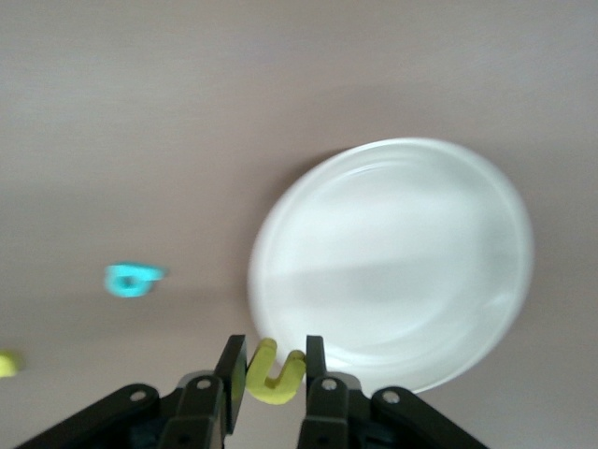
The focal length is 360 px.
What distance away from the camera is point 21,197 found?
24.5 cm

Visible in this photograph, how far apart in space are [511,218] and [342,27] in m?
0.178

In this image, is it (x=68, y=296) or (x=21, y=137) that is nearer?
(x=21, y=137)

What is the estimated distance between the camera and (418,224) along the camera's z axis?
0.887ft

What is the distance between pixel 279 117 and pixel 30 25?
0.527 ft

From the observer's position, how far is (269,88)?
0.788 feet

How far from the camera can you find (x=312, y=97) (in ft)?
0.801

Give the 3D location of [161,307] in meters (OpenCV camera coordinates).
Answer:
(-0.107, 0.062, 0.275)

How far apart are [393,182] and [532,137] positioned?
4.31 inches

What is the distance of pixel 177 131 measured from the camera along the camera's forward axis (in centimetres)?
24.2

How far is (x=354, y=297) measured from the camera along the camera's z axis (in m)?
0.282

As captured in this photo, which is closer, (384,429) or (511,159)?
(384,429)

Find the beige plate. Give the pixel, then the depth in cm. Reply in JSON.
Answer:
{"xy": [486, 187], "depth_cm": 25.5}

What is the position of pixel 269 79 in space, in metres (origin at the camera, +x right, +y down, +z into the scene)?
(-0.021, -0.097, 0.239)

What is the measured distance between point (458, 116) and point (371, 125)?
6.3cm

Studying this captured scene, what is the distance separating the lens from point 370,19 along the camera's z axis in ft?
0.769

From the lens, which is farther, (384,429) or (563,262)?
(563,262)

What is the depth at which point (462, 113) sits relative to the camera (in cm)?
25.5
